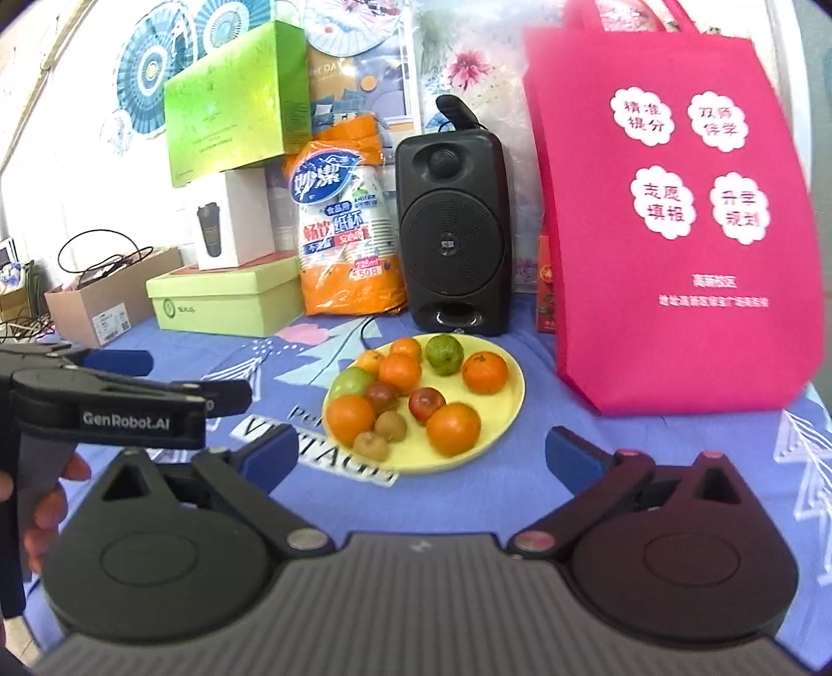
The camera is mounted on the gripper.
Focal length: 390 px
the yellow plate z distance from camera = 13.6 inches.
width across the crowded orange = 1.8 inches.
